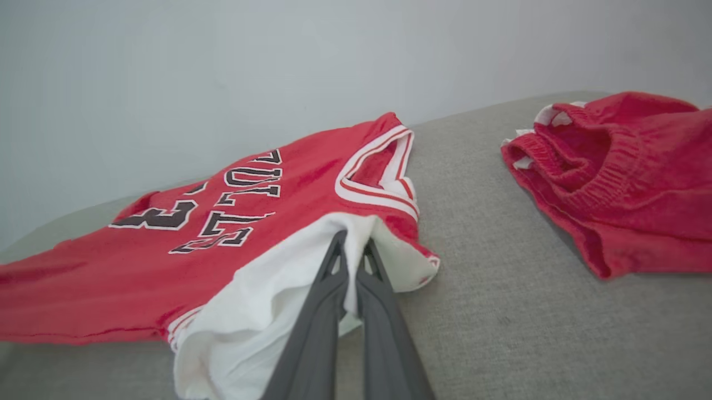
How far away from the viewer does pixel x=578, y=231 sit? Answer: Looking through the camera, pixel x=578, y=231 is about 16.3 cm away.
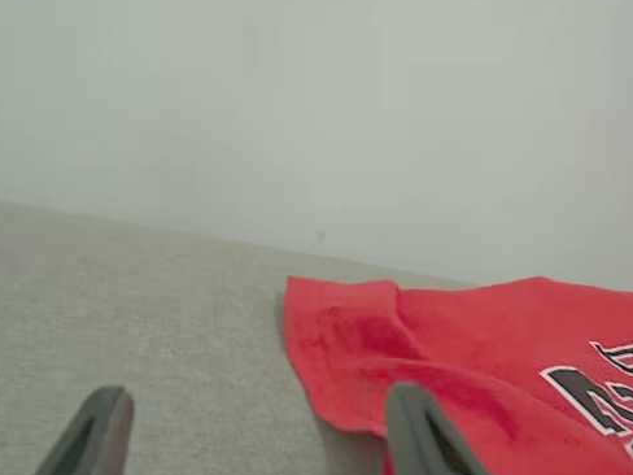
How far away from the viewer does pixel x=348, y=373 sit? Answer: Looking through the camera, pixel x=348, y=373 is about 27.9 cm away.
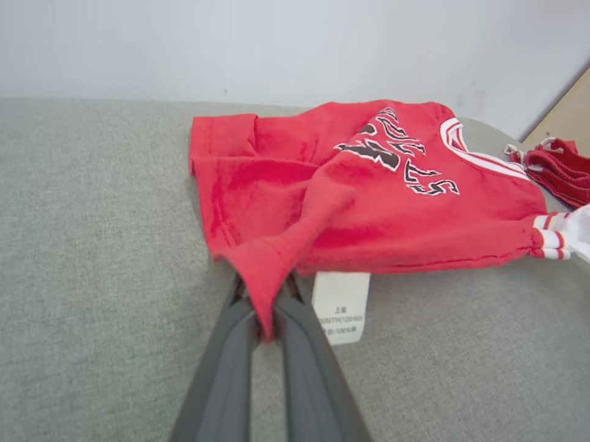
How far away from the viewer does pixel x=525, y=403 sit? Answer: Looking through the camera, pixel x=525, y=403 is about 18.8 cm away.
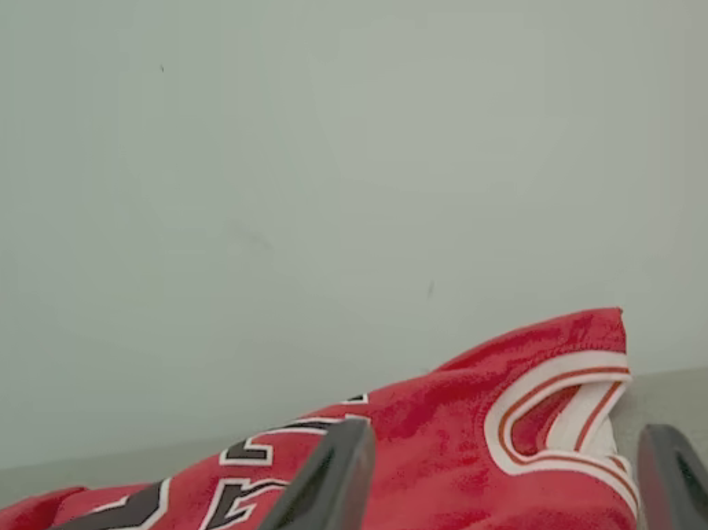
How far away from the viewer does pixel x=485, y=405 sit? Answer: Looking through the camera, pixel x=485, y=405 is about 32.4 cm away.
